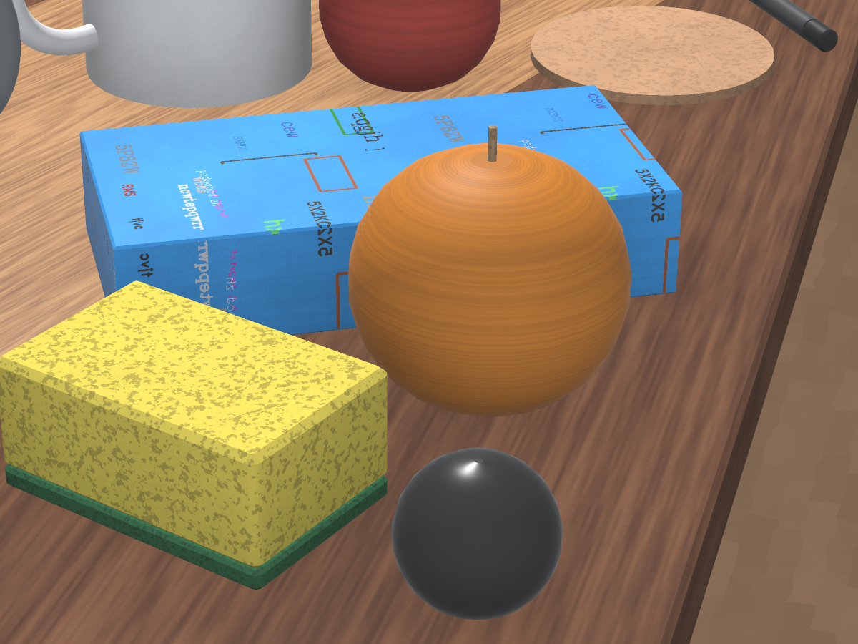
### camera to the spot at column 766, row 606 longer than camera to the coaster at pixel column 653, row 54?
yes

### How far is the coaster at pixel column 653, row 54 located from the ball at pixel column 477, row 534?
about 394 millimeters

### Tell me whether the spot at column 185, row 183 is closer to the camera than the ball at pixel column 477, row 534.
no

